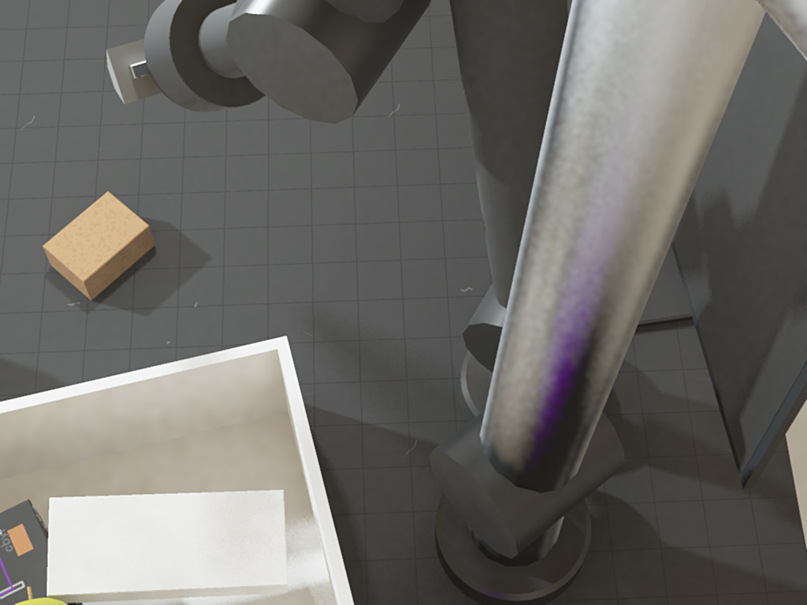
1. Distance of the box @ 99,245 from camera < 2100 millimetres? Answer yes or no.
Yes
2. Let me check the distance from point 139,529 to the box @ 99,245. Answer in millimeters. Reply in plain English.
A string stretched from point 139,529 to the box @ 99,245 would measure 288 millimetres.
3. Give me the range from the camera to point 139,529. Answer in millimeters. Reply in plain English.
Point 139,529 sits 1045 millimetres from the camera.
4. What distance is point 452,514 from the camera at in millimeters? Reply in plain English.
The range from the camera to point 452,514 is 1108 millimetres.
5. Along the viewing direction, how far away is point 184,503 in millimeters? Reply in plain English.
The distance from the camera to point 184,503 comes out to 1059 millimetres.
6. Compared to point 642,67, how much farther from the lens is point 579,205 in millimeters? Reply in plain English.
Measured from the camera, point 579,205 sits behind point 642,67 by 100 millimetres.
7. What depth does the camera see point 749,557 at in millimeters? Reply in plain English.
The estimated depth of point 749,557 from the camera is 1128 millimetres.
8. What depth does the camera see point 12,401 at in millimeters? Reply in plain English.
The picture puts point 12,401 at a depth of 1060 millimetres.
